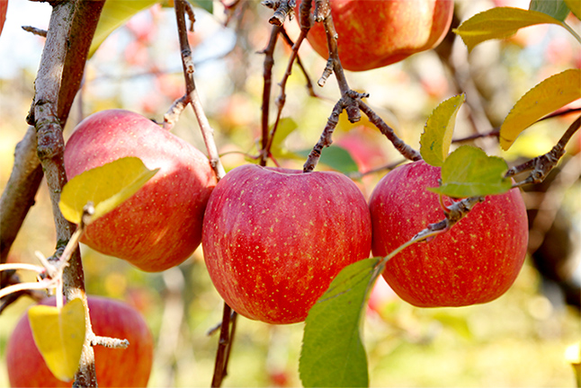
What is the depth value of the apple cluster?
343 millimetres

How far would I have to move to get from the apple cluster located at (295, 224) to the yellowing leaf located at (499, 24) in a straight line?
132 millimetres

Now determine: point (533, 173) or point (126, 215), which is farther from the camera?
Point (126, 215)

